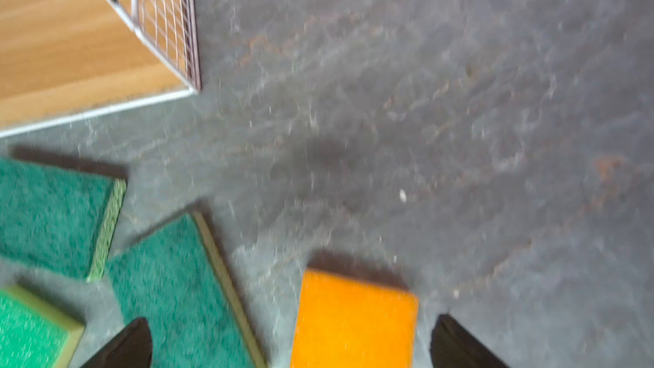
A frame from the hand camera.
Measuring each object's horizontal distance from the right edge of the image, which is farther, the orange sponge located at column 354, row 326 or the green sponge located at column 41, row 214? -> the green sponge
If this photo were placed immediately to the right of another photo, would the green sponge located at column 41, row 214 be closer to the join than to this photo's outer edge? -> yes
